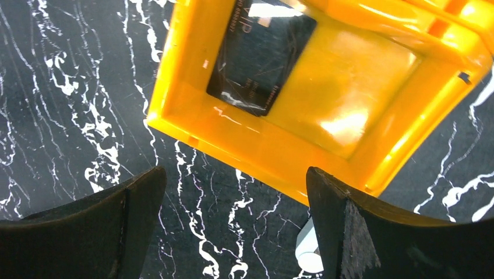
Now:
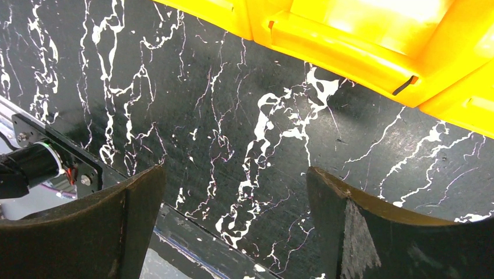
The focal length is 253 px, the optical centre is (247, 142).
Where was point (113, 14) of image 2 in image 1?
out of view
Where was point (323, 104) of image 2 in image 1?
[117, 164]
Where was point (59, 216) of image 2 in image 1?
on the gripper
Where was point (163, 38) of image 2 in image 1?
[10, 155]
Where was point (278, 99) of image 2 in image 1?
[93, 170]
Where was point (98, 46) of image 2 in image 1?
out of view
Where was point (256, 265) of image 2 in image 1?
out of view
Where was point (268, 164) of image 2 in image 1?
hidden
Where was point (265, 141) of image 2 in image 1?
hidden
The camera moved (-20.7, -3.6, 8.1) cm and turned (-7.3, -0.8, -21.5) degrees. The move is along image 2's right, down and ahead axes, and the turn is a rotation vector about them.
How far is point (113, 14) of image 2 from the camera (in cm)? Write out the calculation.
Match in image 1: out of view, so can't triangulate
Depth by eye ≈ 26.6 cm
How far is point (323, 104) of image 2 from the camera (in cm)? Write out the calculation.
Match in image 1: (117, 164)
Lens distortion: small
Without the rotation = (117, 164) rotated by (7.3, 0.8, 21.5) degrees = (127, 84)
Parallax in x = 127 - 323 = -196 px
Pixels from centre = 127 - 247 = -120 px
Depth = (focal length × move right - pixels from centre × move ahead) / parallax = (253 × (-20.7) - (-120) × 8.1) / (-196) = (-5237.1 - (-972)) / (-196) = -4265.1 / (-196) = 21.8 cm
